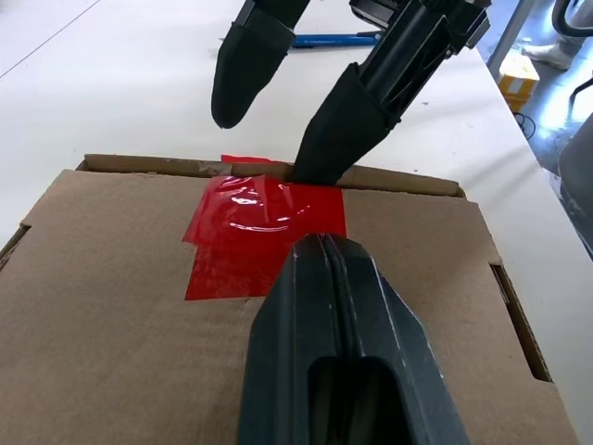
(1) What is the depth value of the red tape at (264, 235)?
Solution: roughly 109 mm
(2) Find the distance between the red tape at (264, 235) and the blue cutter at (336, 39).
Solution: roughly 293 mm
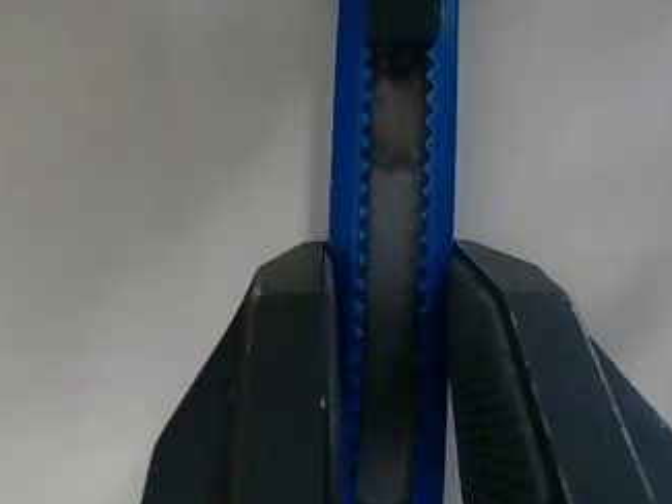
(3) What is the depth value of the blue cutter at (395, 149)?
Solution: roughly 97 mm
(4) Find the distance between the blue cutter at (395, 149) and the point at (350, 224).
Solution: roughly 11 mm
